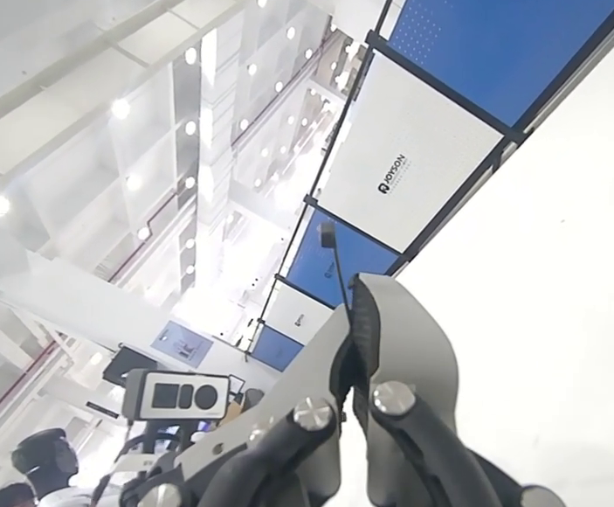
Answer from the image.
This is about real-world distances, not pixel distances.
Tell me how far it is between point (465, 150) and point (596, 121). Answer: ~247 centimetres
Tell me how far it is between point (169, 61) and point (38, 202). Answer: ~309 centimetres
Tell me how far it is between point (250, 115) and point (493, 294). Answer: ~897 centimetres
